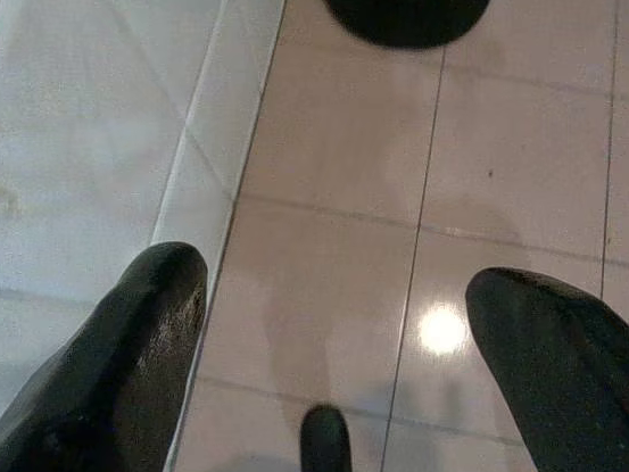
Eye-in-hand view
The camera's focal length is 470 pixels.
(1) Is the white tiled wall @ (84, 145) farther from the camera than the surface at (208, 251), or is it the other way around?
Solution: surface at (208, 251)
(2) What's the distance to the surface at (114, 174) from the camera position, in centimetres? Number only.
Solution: 33.6
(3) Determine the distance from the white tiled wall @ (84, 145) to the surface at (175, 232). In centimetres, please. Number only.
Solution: 18.9
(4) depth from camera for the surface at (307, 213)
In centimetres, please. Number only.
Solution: 70.3
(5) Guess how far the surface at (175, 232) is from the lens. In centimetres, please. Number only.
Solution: 47.5
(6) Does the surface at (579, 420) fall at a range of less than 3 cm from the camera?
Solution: no
